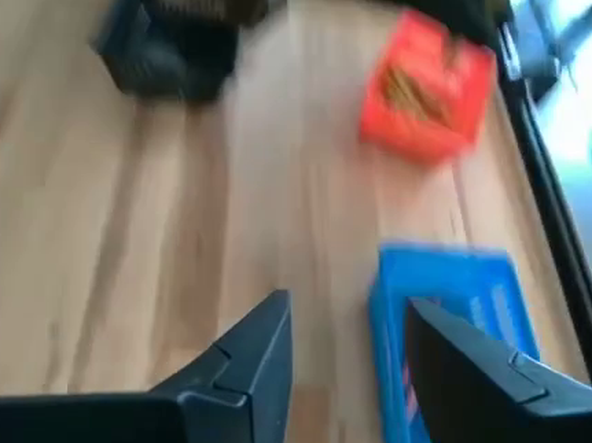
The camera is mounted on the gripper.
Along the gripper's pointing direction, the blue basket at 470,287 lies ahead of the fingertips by 24 cm.
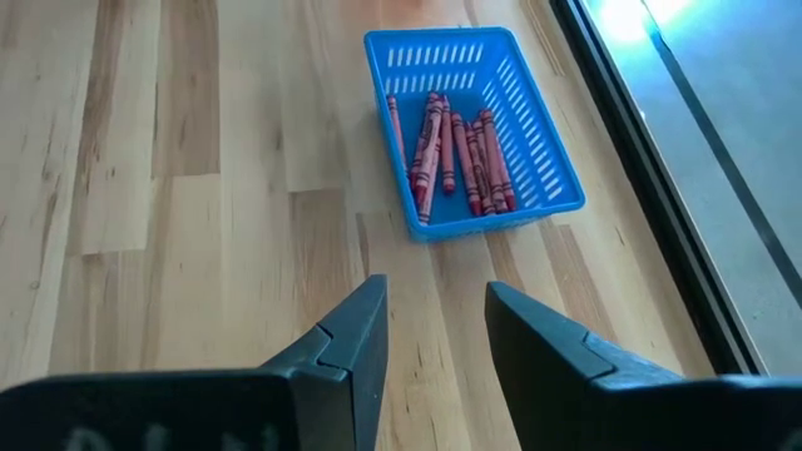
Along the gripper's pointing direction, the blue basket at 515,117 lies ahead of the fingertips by 22 cm.
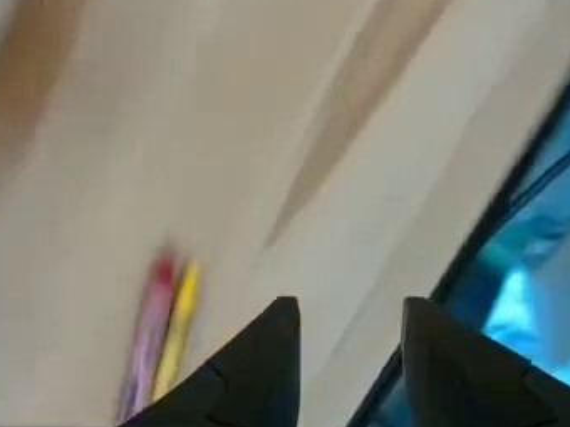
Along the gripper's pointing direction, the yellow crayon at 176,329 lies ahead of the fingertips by 7 cm.
